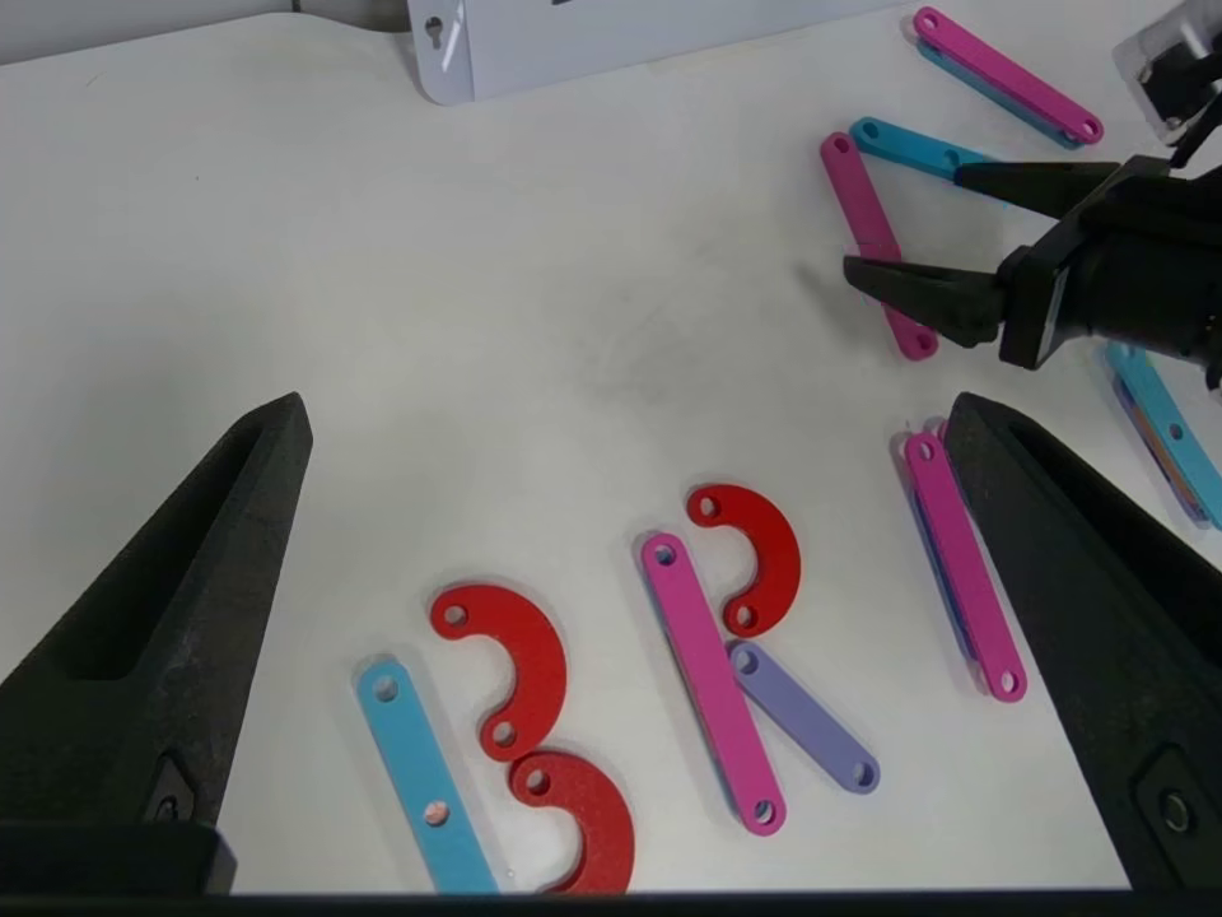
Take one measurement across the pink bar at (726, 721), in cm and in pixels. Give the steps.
True size ≈ 13.1 cm
Edge pixels: (656, 535), (770, 835)
Apparent size = √((770 - 656)² + (835 - 535)²) = 321 px
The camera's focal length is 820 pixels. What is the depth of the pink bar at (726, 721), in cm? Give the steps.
Depth = focal length · true size / apparent size = 820 · 13.1 / 321 = 33.5 cm
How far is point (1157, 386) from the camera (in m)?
0.44
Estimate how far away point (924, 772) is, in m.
0.37
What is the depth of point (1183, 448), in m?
0.43
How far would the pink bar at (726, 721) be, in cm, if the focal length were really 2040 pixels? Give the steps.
Depth = focal length · true size / apparent size = 2040 · 13.1 / 321 = 83.3 cm
